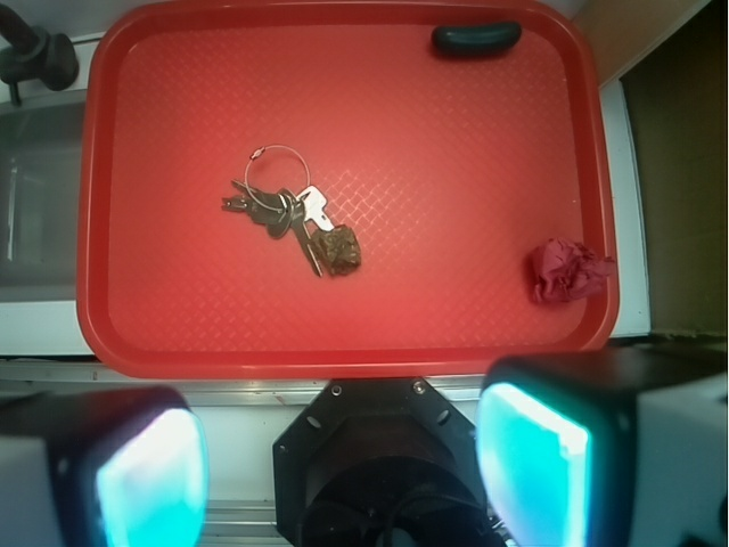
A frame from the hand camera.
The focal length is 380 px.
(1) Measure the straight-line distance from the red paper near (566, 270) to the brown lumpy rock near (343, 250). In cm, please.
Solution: ~15.7 cm
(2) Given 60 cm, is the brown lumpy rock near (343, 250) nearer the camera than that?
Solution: Yes.
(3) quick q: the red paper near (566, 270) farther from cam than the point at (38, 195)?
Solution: No.
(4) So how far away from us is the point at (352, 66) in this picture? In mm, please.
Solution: Looks like 291 mm.
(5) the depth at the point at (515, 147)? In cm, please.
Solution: Roughly 28.9 cm.
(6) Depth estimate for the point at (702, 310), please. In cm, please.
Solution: I'd estimate 24.7 cm.
